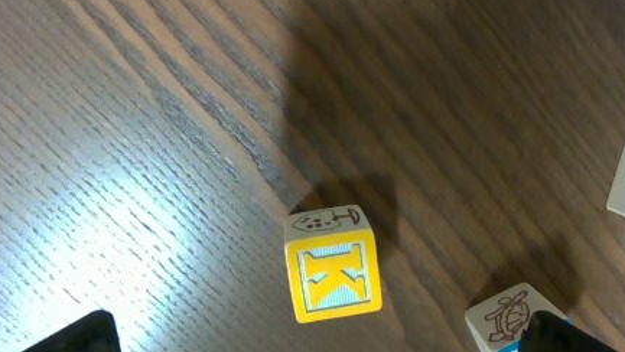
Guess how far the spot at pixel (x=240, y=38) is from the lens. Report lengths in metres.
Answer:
about 0.166 meters
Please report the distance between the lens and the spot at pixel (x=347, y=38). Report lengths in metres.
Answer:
about 0.169 meters
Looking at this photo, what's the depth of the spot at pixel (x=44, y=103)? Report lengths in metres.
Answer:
about 0.167 meters
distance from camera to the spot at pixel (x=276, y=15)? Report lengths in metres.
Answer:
about 0.165 meters
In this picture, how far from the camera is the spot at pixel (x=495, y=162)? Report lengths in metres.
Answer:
about 0.182 meters
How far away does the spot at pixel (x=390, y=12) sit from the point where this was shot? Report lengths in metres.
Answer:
about 0.168 meters
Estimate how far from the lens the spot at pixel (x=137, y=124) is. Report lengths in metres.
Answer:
about 0.171 meters
